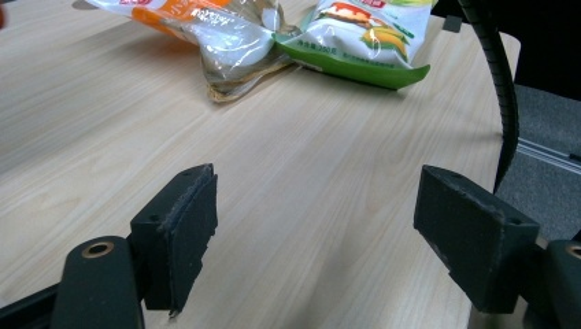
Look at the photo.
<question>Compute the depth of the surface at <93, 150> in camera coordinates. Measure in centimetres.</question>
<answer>Depth: 22.6 cm.</answer>
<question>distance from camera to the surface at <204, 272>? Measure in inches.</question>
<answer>Depth: 6.6 in.</answer>
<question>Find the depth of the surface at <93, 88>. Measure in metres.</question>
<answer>Close to 0.275 m.</answer>
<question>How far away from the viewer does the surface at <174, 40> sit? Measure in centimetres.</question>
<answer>33.9 cm, roughly.</answer>
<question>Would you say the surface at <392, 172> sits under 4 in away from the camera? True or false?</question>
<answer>False.</answer>
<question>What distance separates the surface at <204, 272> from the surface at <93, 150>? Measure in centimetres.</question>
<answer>13.7 cm</answer>
